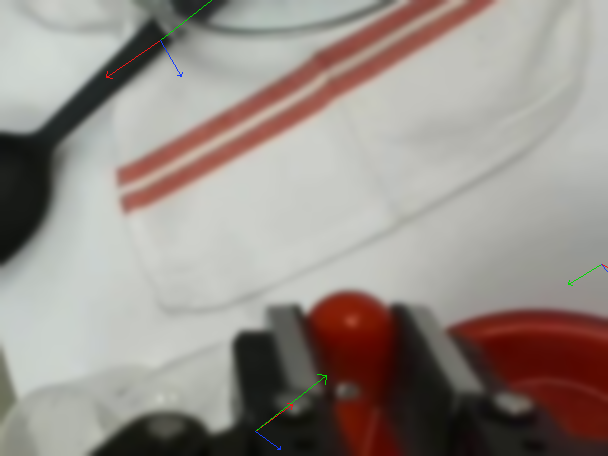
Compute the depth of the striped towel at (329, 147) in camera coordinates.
about 0.446 meters
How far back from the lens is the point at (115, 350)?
about 0.504 meters
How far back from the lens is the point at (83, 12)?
about 0.480 meters
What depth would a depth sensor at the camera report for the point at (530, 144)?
about 0.418 meters
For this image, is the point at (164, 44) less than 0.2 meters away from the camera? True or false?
false
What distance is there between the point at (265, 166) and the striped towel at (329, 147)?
about 0.036 meters
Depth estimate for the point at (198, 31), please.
about 0.430 meters
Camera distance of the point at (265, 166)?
about 0.458 meters
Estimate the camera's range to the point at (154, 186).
about 0.479 meters
